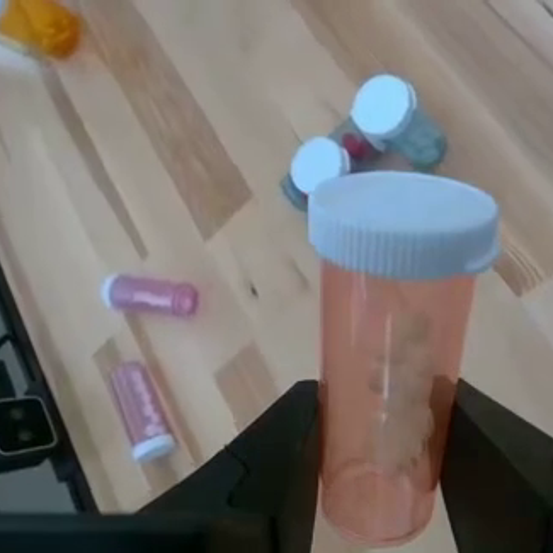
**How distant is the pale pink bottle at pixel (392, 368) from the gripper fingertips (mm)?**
30 mm

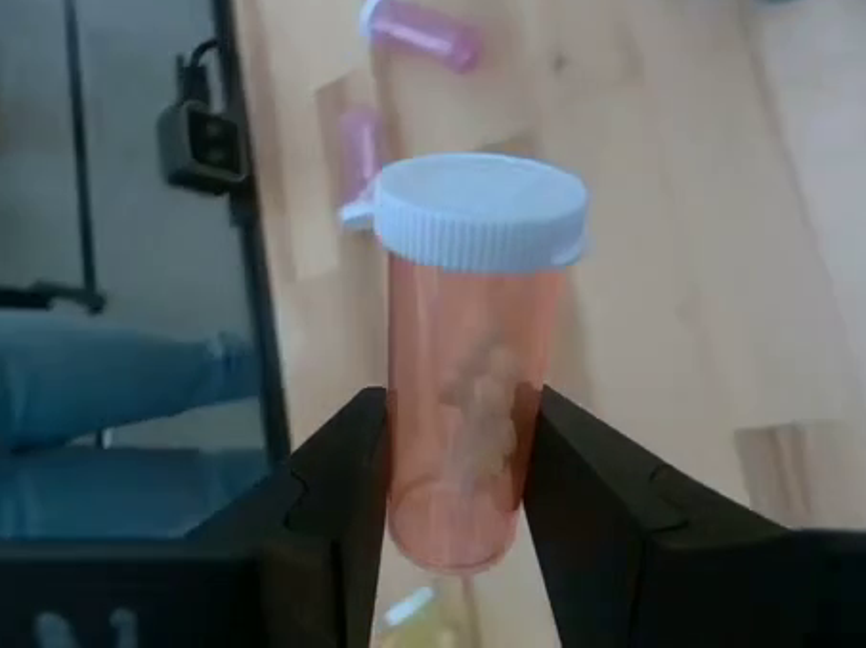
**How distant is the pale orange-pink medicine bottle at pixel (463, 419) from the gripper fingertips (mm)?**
24 mm

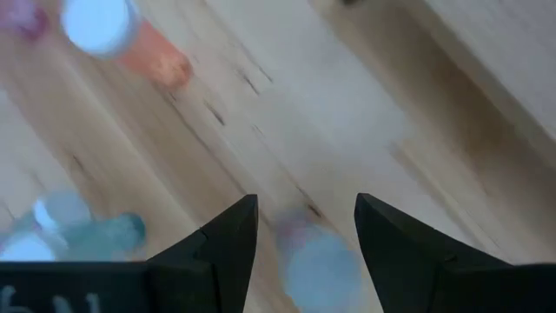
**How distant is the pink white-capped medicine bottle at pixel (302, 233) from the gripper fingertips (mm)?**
54 mm

